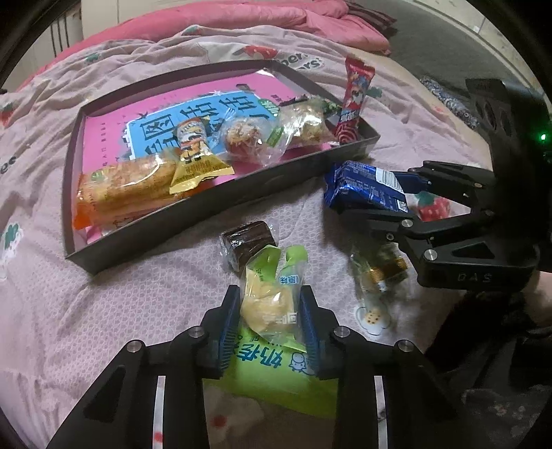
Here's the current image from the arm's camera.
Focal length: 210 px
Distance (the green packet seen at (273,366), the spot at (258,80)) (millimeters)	339
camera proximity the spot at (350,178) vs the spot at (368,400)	spot at (368,400)
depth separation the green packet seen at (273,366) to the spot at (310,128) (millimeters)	81
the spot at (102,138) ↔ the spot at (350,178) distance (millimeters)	252
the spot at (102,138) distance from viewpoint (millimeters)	162
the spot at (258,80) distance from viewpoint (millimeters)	255
